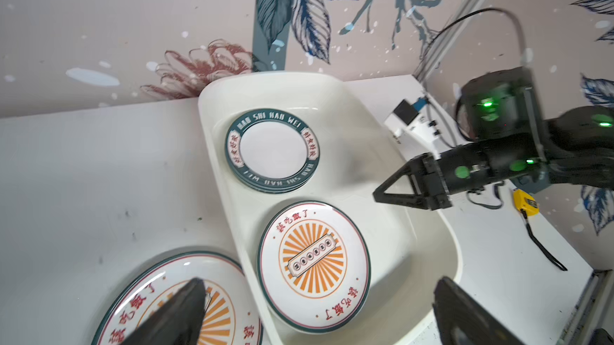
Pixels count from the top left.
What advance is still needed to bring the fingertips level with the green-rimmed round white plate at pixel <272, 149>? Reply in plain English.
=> The forward offset of the green-rimmed round white plate at pixel <272, 149> from the gripper's fingertips along the gripper's pointing direction is 0.357 m.
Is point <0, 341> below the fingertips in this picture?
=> Yes.
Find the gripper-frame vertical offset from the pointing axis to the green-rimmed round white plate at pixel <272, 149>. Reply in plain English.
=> The gripper's vertical error to the green-rimmed round white plate at pixel <272, 149>, expressed in its own frame, is 0.118 m down.
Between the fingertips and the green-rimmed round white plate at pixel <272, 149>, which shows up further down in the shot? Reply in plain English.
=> In the shot, the fingertips appear further down.
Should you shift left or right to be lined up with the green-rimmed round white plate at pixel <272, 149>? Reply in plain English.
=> The lateral correction needed for the green-rimmed round white plate at pixel <272, 149> is to the left.
